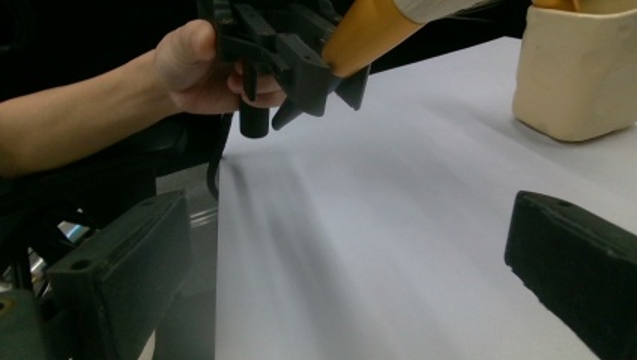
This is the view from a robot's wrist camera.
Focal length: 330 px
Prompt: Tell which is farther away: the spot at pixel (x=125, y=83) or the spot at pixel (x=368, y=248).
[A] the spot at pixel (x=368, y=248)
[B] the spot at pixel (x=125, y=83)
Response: B

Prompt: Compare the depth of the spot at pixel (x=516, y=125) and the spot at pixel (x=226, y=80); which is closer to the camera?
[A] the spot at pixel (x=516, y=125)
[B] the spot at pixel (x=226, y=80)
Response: B

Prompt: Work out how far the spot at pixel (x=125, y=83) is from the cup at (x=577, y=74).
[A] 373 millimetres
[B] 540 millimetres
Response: A

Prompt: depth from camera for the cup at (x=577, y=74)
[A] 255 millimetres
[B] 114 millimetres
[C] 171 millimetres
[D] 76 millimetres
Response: A

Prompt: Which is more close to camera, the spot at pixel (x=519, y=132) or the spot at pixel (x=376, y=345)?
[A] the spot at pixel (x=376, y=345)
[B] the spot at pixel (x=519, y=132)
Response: A

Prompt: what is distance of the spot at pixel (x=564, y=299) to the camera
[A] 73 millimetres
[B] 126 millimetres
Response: A

